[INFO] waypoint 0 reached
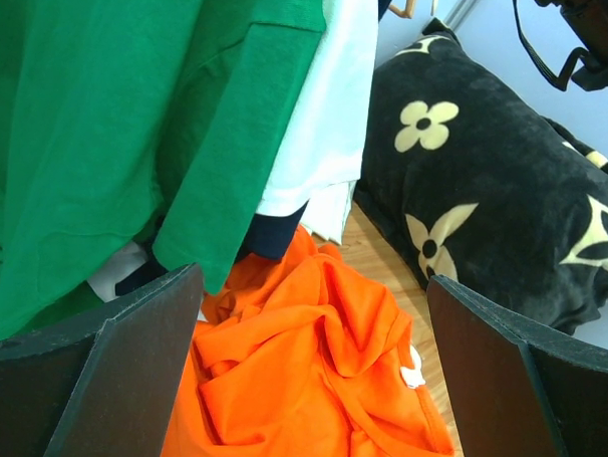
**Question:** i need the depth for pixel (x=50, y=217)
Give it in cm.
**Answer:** 24.3cm

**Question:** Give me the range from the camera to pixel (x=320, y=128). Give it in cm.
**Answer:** 22.5cm

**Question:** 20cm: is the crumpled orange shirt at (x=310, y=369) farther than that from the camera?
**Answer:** yes

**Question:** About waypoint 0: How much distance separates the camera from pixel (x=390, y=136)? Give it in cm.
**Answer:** 69.6cm

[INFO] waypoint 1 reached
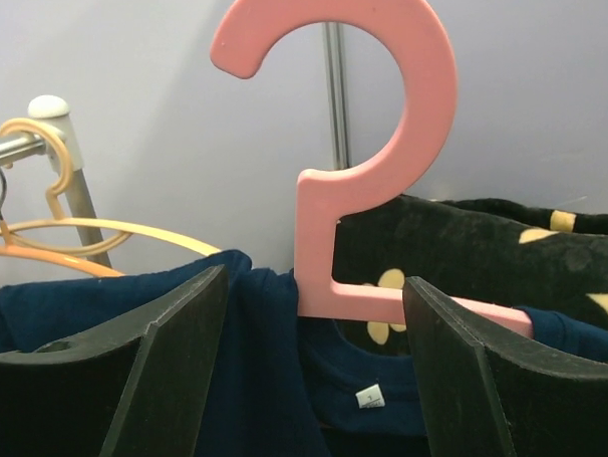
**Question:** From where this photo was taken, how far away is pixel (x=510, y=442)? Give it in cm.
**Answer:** 6.6cm

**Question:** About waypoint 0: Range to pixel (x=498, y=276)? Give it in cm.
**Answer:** 56.3cm

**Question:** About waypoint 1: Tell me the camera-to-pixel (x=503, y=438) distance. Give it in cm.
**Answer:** 6.7cm

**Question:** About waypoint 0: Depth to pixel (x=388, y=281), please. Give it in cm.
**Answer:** 65.8cm

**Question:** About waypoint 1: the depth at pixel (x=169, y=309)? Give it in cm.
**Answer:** 9.8cm

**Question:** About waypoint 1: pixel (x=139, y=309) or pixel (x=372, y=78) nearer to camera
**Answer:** pixel (x=139, y=309)

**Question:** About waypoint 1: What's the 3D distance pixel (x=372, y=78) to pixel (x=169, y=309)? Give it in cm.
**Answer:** 76.1cm

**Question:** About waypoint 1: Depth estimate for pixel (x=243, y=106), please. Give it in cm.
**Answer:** 68.3cm

